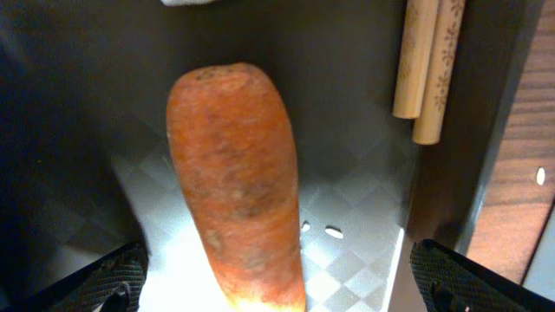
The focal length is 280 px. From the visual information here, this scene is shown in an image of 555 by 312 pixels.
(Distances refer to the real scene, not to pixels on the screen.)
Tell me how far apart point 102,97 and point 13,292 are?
0.256ft

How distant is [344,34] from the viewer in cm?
7.9

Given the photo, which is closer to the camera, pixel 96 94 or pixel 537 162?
pixel 96 94

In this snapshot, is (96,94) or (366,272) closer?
(96,94)

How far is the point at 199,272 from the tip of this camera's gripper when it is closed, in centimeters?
3.0

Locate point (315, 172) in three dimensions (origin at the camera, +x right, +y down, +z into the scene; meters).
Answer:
(0.012, 0.005, 0.093)

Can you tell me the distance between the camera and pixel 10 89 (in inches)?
2.93

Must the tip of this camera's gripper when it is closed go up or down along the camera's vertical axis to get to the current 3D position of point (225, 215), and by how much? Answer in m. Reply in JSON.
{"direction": "up", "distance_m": 0.021}

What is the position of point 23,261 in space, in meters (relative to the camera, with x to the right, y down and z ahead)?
(-0.085, 0.035, 0.092)

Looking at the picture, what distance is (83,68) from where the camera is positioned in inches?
2.93

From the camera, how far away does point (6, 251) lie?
0.090m

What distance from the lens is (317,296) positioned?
0.368 feet

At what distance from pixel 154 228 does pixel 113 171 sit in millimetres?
23

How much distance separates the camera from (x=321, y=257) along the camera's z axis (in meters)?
0.105

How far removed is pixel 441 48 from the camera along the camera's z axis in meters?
0.077

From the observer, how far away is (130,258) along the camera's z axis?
8.5cm

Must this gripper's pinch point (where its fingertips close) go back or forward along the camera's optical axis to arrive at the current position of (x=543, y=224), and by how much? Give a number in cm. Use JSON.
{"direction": "forward", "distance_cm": 2.3}

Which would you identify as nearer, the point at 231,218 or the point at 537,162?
the point at 231,218

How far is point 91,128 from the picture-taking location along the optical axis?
0.263 ft

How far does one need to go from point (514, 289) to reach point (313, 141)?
6.0cm

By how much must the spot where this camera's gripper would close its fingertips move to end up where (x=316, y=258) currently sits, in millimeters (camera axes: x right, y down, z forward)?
(15, 5, 10)

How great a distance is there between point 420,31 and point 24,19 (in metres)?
0.101

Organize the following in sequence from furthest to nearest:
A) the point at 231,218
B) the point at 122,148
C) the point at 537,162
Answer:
the point at 537,162
the point at 122,148
the point at 231,218

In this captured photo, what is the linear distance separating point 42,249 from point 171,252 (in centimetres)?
4.1

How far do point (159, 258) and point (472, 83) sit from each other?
0.113 meters

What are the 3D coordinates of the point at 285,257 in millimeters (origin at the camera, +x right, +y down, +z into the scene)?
(2, 26, 73)

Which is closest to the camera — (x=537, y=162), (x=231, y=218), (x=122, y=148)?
(x=231, y=218)
